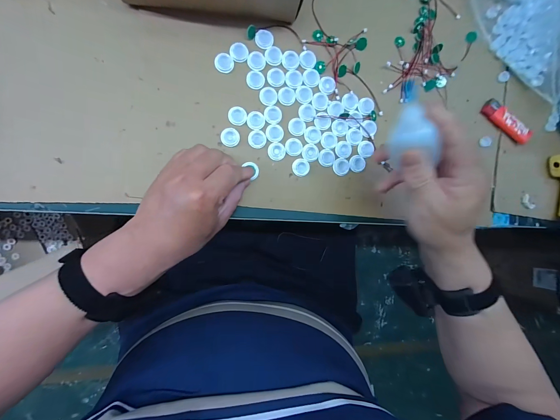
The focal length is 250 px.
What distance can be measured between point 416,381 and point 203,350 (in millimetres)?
1266

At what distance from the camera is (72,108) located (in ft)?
0.923

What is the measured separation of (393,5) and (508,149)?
26.6cm

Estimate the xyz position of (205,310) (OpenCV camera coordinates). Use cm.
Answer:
(-10.5, 14.0, 34.7)

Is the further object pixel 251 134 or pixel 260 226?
pixel 260 226

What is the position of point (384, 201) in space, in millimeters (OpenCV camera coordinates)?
(144, -12, 342)

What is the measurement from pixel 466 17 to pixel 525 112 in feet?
0.541

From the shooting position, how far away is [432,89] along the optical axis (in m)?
0.346

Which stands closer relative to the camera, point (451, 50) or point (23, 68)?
point (23, 68)

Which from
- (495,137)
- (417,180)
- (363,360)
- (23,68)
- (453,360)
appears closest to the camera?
(417,180)

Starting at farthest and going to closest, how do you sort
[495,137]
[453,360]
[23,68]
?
[495,137] > [453,360] > [23,68]

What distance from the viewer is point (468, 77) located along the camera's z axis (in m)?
0.355

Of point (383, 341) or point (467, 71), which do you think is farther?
point (383, 341)

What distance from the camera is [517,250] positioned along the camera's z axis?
3.320 feet

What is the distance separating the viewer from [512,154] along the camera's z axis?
36.6 centimetres

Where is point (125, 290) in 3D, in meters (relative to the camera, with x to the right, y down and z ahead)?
(-0.155, 0.080, 0.247)

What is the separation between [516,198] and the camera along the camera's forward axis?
37.4cm

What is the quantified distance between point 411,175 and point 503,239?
1.193m

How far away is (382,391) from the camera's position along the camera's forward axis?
116.0 centimetres

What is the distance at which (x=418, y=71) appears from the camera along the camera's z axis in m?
0.342

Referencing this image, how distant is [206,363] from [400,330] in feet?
3.565

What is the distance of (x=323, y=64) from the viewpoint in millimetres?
320

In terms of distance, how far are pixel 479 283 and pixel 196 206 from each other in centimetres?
30.3
